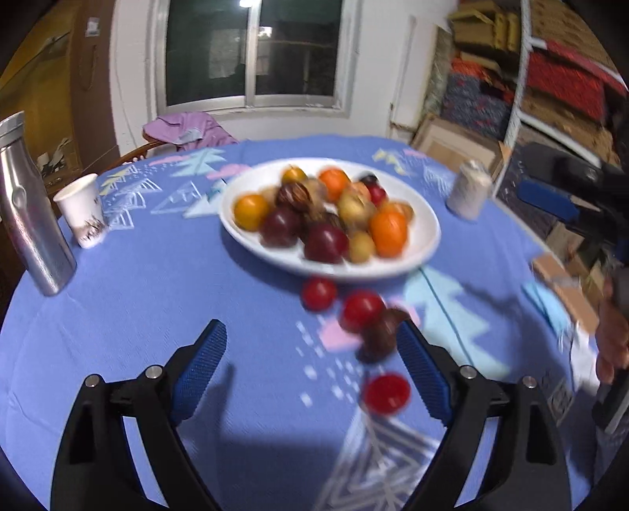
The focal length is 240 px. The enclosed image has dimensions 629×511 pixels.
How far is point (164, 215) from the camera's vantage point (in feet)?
0.94

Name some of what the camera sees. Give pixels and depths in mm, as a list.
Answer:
- plate (429, 219): 266 mm

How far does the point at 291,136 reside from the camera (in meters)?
1.28

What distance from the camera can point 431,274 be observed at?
23.9cm

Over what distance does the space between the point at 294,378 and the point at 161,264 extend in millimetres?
176

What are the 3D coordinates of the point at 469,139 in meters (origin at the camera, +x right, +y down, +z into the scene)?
(0.884, -0.662, 1.006)

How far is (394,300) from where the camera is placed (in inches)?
8.26

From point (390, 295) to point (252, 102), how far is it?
1.41 m

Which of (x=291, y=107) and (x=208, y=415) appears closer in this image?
(x=208, y=415)

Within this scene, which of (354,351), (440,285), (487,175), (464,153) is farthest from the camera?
(464,153)

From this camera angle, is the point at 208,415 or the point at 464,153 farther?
the point at 464,153

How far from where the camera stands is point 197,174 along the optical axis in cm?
37.9

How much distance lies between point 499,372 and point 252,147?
1.850 ft

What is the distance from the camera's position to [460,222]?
0.34 m

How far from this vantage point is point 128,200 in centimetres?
31.3

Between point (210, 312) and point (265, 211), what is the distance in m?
0.11

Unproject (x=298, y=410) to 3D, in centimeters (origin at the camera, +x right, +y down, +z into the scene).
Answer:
(-0.8, 9.8, 13.5)

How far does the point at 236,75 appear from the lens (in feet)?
3.46
